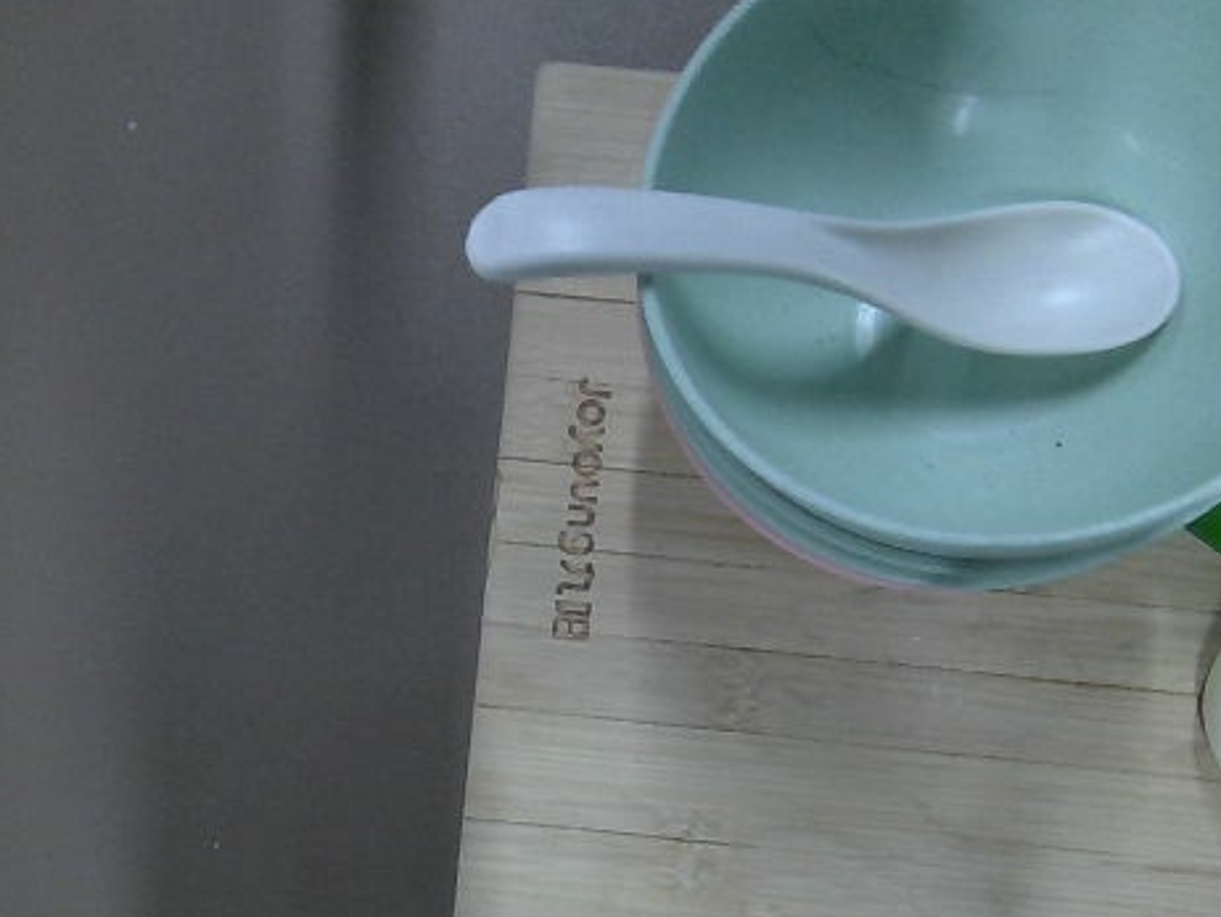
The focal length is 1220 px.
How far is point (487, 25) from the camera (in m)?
0.339
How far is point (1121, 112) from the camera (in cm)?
26.0
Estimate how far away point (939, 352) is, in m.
0.276
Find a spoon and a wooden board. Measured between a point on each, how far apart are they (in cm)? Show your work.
Spoon: pixel (1034, 278), depth ≈ 26.1 cm
Wooden board: pixel (751, 759), depth ≈ 32.8 cm
Offset in the image plane ≈ 12.3 cm
Depth offset = 32.8 - 26.1 = 6.7 cm
Distance = sqrt(offset in the image plane^2 + depth offset^2) = sqrt(12.3^2 + 6.7^2) = 14.0 cm
